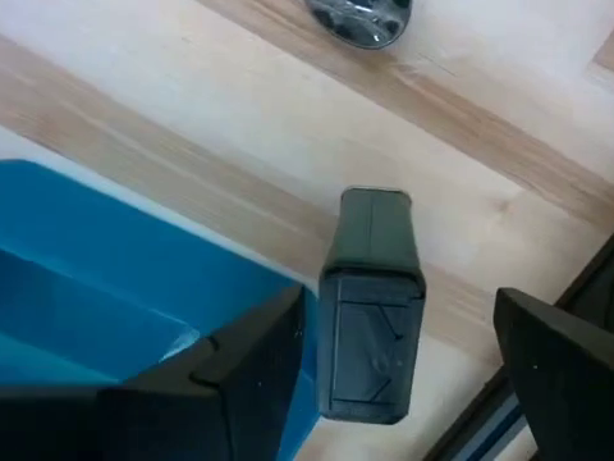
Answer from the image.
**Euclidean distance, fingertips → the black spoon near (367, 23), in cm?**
10.1 centimetres

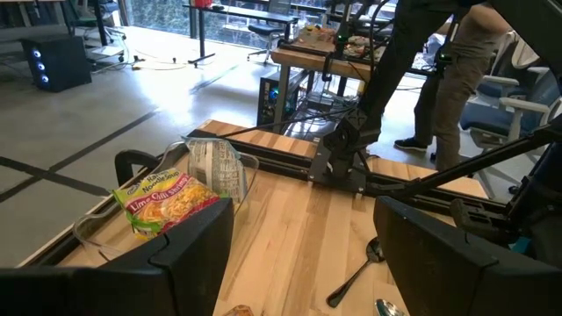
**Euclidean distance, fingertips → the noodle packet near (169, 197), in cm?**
35.5 centimetres

